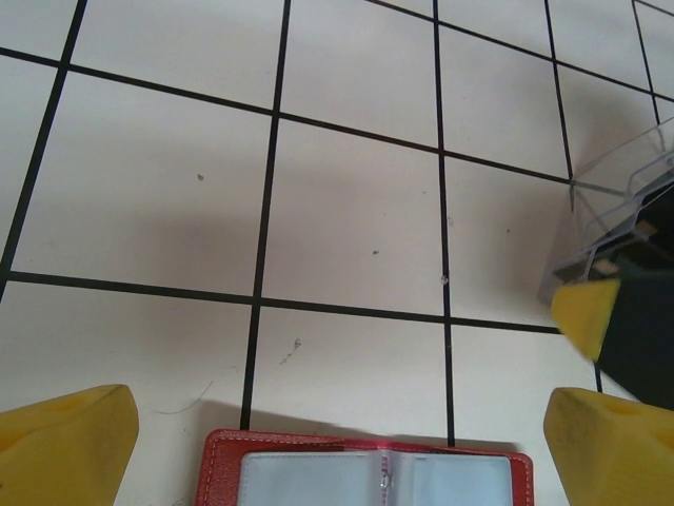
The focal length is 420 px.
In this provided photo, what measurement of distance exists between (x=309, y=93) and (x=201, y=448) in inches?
7.20

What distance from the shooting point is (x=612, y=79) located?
1.058 ft

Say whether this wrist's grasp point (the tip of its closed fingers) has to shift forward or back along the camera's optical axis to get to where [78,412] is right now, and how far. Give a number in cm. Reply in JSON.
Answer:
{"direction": "back", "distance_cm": 1.8}

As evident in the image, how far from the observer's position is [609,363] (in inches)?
6.12

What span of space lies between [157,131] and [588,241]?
260 mm

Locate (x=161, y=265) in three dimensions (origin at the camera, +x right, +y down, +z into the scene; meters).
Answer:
(-0.076, 0.004, 0.181)

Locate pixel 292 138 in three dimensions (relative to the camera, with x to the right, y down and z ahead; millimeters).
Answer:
(-22, -61, 218)

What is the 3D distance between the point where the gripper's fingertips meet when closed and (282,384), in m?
0.096

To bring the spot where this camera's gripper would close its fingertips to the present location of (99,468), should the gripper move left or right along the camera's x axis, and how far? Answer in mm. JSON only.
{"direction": "left", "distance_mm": 48}

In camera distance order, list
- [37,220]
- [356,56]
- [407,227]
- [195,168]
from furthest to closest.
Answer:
[356,56] > [407,227] > [195,168] > [37,220]

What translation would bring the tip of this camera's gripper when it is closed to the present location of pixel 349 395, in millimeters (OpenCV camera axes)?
(5, 30, 98)

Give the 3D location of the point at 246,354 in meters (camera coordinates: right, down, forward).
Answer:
(-0.038, 0.043, 0.182)

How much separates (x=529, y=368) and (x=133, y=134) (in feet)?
0.769

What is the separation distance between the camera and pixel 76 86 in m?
0.191

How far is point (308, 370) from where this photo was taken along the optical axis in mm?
188

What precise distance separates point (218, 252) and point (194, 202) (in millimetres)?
26

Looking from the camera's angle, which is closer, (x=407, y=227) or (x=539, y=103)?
(x=407, y=227)

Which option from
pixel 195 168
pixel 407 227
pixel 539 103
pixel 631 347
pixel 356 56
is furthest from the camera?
pixel 539 103

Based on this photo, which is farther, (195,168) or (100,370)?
(195,168)

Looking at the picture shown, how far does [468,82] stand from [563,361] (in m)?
0.181

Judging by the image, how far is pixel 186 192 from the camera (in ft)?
0.634

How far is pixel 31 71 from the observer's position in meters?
0.186

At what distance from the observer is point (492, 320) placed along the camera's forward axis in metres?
0.227

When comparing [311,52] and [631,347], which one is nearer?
[631,347]

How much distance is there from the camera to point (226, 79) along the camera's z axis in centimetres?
21.6

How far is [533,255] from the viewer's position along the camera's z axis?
24.8 cm

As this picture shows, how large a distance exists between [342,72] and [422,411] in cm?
19.0
